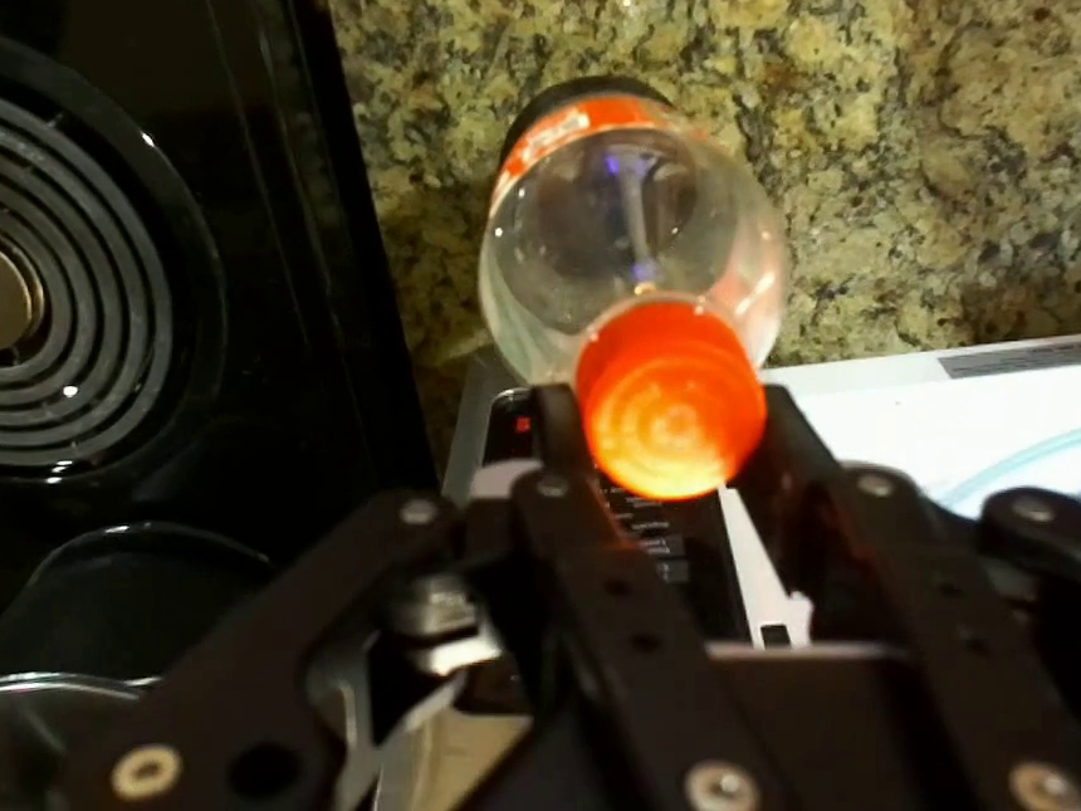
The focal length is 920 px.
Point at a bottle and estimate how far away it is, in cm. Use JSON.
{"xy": [636, 259], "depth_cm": 17.9}
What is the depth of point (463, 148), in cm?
43.3
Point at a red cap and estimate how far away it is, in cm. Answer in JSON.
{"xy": [670, 391], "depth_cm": 14.9}
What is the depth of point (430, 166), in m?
0.44
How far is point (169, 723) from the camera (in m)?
0.09
